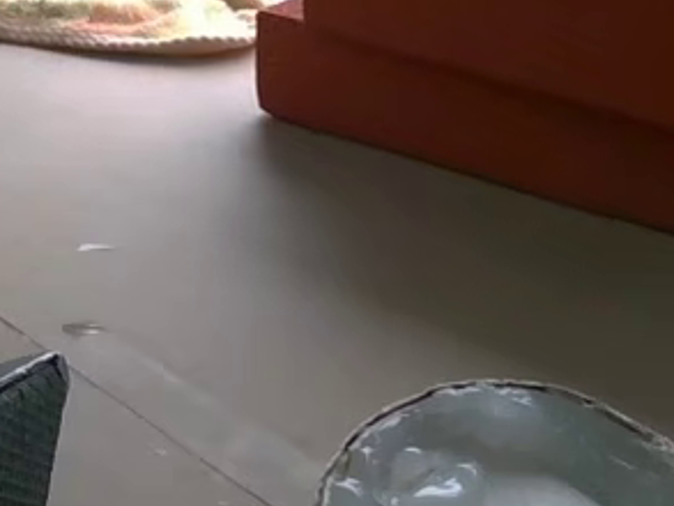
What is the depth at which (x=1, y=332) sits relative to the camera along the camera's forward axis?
0.264m

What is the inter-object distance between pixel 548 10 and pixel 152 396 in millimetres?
190

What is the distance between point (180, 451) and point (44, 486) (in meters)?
0.134

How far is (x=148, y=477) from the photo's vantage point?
0.214 metres

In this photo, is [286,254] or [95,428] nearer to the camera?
[95,428]

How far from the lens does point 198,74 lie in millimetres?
477

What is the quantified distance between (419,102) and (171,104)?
13.0 centimetres

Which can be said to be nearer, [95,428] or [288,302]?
[95,428]

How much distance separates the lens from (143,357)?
25.6 centimetres

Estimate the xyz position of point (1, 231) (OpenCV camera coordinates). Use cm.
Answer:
(-11.8, -0.7, 31.6)

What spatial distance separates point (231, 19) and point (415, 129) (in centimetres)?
18.7

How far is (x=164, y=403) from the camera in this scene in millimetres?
239

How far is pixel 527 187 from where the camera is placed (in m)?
0.362

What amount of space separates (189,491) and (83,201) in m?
0.161

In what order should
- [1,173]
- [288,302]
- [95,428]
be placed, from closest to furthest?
[95,428] → [288,302] → [1,173]

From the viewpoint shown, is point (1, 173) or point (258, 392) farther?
point (1, 173)

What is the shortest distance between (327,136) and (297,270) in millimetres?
120

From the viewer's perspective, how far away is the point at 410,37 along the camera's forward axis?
14.09 inches

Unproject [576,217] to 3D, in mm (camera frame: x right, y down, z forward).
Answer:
(91, -13, 352)

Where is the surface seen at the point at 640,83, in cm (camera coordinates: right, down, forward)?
(10.1, -5.6, 30.8)

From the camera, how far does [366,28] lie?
0.369 meters

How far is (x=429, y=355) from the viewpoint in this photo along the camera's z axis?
266 mm

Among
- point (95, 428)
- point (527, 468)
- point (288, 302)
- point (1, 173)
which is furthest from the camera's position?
point (1, 173)
